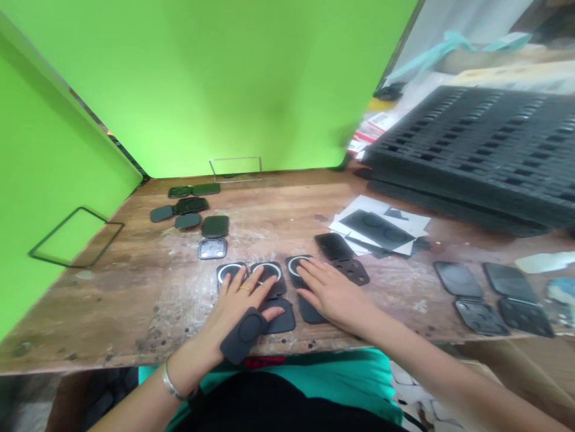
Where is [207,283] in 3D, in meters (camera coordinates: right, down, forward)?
(-0.153, 0.169, 0.342)

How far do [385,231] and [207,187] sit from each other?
48.9cm

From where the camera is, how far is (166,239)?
40.8 centimetres

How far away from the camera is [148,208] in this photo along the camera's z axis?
0.470m

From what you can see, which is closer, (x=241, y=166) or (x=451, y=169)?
(x=451, y=169)

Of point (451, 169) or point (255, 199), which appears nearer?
point (451, 169)

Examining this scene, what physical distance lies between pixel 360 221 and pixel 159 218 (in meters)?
0.494

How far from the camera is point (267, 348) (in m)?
0.281

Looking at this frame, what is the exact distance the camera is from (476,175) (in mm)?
361

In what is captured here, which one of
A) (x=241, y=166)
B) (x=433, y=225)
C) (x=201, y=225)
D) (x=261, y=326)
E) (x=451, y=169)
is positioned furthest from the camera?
(x=241, y=166)

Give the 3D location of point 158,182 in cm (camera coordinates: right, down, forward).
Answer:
(-40.4, -13.7, 55.0)

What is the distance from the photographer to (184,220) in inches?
17.43

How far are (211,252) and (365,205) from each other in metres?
0.412

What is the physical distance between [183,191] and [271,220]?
0.952 ft

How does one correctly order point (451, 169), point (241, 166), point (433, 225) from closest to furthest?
1. point (451, 169)
2. point (433, 225)
3. point (241, 166)

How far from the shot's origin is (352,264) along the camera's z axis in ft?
1.268

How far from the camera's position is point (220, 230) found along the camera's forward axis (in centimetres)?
43.0

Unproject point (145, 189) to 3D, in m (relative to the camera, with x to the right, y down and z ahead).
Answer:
(-0.432, -0.108, 0.531)

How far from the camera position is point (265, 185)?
0.569 m

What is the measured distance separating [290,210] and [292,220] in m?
0.040

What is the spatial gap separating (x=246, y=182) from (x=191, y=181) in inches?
6.72

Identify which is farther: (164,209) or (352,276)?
(164,209)

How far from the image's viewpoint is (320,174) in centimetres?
63.0
